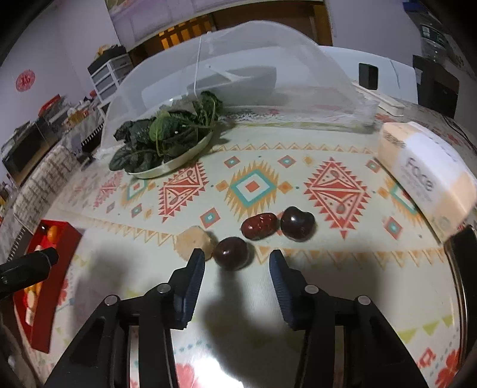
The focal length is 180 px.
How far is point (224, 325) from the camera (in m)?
0.114
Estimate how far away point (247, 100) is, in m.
0.266
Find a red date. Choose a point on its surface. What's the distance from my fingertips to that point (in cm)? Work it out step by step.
Where the fingertips would meet: pixel (237, 256), depth ~ 12.9 cm
Red date: pixel (259, 226), depth ~ 14.3 cm
Forward = object depth - fingertip depth = 14.3 - 12.9 = 1.4 cm
Right of the fingertips ~ 1.7 cm
Down from the fingertips ~ -2.0 cm
Distance = sqrt(forward**2 + right**2 + down**2) = sqrt(1.4**2 + 1.7**2 + (-2.0)**2) = 3.0 cm
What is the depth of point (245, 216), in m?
0.174
